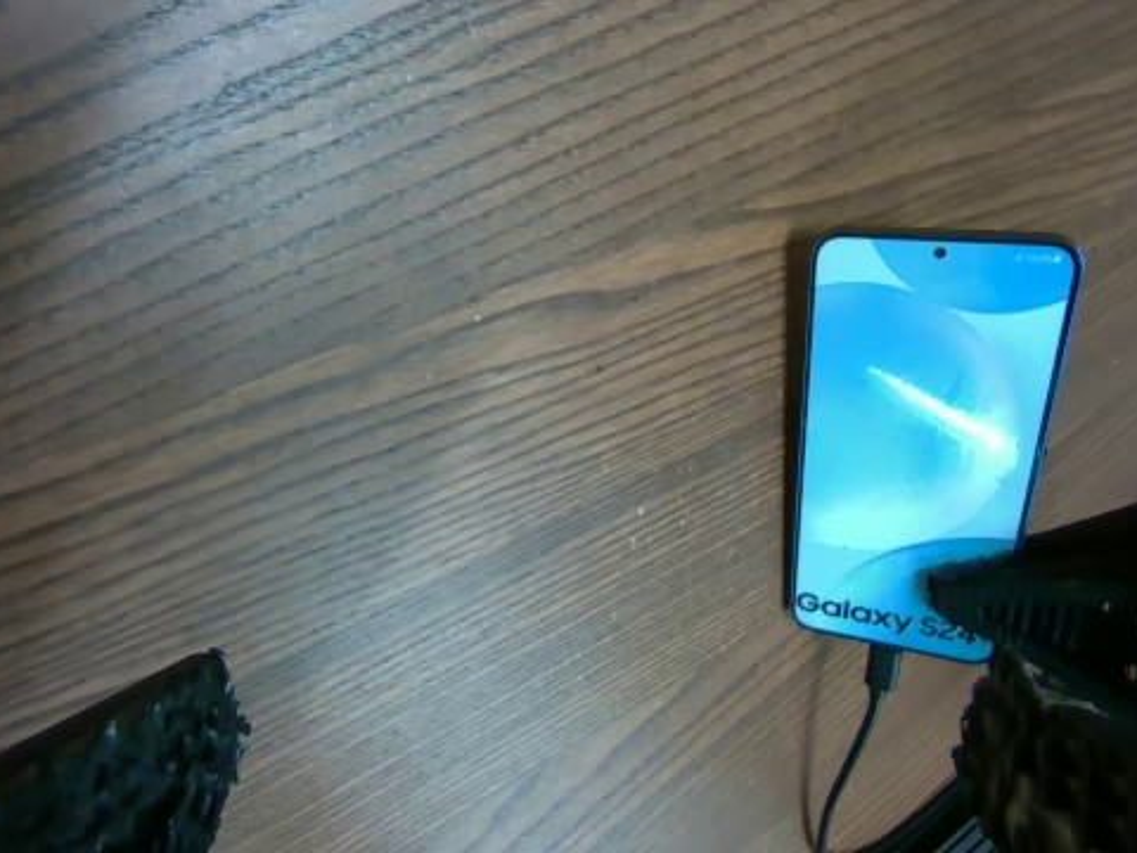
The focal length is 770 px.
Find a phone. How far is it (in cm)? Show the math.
Location: (939, 311)
Edges: (802, 430), (1043, 452)
Size in the image = √((1043 − 802)² + (452 − 430)²) = 242 px
True size ≈ 7.5 cm
Depth = focal length × true size ÷ size in the image = 770 × 7.5 ÷ 242 = 23.9 cm
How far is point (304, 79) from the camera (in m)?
0.16
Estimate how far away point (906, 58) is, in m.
0.25
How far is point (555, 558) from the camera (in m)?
0.24
